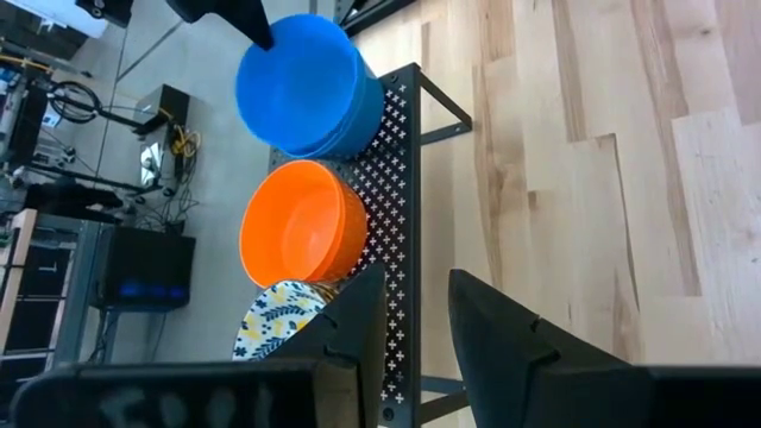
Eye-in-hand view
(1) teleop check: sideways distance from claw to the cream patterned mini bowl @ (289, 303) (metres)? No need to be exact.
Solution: 0.09 metres to the left or so.
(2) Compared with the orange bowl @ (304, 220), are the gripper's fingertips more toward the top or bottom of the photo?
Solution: The gripper's fingertips are closer to the bottom edge than the orange bowl @ (304, 220).
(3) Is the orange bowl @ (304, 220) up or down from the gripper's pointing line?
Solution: Move the gripper down.
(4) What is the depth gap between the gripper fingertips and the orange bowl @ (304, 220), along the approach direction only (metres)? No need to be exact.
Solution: Around 0.27 metres to go.
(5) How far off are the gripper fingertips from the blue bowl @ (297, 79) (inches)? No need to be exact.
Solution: It's 13 inches.
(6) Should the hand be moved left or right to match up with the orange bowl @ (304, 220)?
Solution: I'd say left.
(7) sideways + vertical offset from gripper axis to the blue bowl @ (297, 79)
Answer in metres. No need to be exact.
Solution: Shift 0.10 metres to the left and 0.05 metres up.
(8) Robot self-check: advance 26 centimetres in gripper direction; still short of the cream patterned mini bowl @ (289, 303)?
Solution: No
